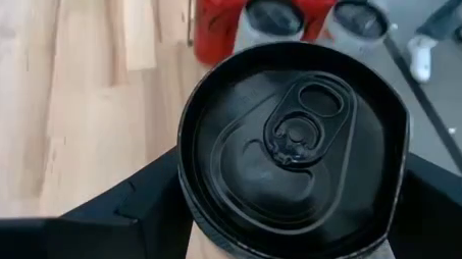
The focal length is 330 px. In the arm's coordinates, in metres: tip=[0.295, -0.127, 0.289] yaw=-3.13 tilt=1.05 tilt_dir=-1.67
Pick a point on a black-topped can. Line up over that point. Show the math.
Black-topped can: at (294, 134)
Where the gripper would land: (288, 150)
Error right in the image ~ -0.006 m
Error up in the image ~ -0.010 m (as if seen from straight overhead; perspective puts the point's pixel above the landing spot)
Image right, in the arm's axes = (cos(yaw), sin(yaw)) = (cos(-3.13), sin(-3.13)) = (-1.000, -0.012)
Image up, in the arm's axes = (-sin(yaw), cos(yaw)) = (0.012, -1.000)
Move = error right * image right + error up * image up = -0.006 * (-1.000, -0.012) + (-0.010) * (0.012, -1.000) = (0.006, 0.010) m
Goal = tip + move = (0.295, -0.127) + (0.006, 0.010) = (0.301, -0.117) m
Length of the move = sqrt(0.006**2 + 0.010**2) = 0.012 m
Lined up to begin with (within 0.02 m)? 0.012 < 0.02, so yes
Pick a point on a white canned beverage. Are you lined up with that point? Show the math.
White canned beverage: at (271, 19)
Where the gripper would land: (288, 150)
Error right in the image ~ 0.018 m (as if seen from straight overhead; perspective puts the point's pixel left of the landing spot)
Error up in the image ~ 0.172 m
Image right, in the arm's axes = (cos(yaw), sin(yaw)) = (cos(-3.13), sin(-3.13)) = (-1.000, -0.012)
Image up, in the arm's axes = (-sin(yaw), cos(yaw)) = (0.012, -1.000)
Move = error right * image right + error up * image up = 0.018 * (-1.000, -0.012) + 0.172 * (0.012, -1.000) = (-0.016, -0.172) m
Goal = tip + move = (0.295, -0.127) + (-0.016, -0.172) = (0.279, -0.299) m
Length of the move = sqrt((-0.016)**2 + (-0.172)**2) = 0.173 m
Lined up (within 0.02 m)? 0.173 >= 0.02, so no
